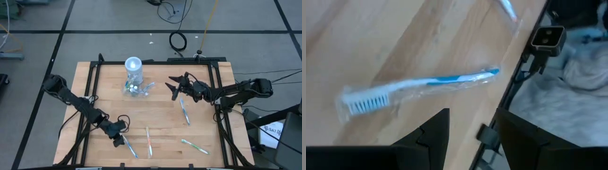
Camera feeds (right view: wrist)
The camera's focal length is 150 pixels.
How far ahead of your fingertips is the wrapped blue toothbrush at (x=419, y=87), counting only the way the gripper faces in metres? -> Close to 0.049 m.
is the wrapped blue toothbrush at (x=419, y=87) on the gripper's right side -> No.
